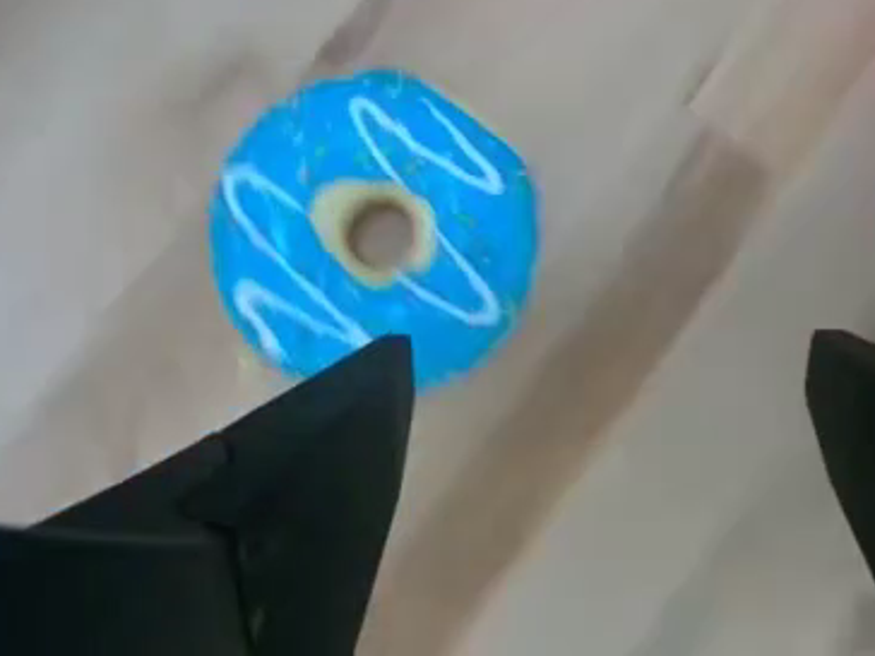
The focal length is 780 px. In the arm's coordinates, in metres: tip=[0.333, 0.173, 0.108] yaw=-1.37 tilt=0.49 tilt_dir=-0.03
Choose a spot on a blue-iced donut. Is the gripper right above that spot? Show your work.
Blue-iced donut: pixel (368, 236)
Spot straight below the gripper: (539, 348)
Error right in the picture ~ -0.045 m
Error up in the picture ~ 0.029 m
Picture right, in the arm's axes = (cos(yaw), sin(yaw)) = (cos(-1.37), sin(-1.37)) = (0.199, -0.980)
Picture up, in the arm's axes = (-sin(yaw), cos(yaw)) = (0.980, 0.199)
Move = error right * picture right + error up * picture up = -0.045 * (0.199, -0.980) + 0.029 * (0.980, 0.199) = (0.019, 0.050) m
Goal = tip + move = (0.333, 0.173) + (0.019, 0.050) = (0.352, 0.223) m
Distance to move = sqrt(0.019**2 + 0.050**2) = 0.053 m
Lined up (within 0.02 m)? 0.053 >= 0.02, so no
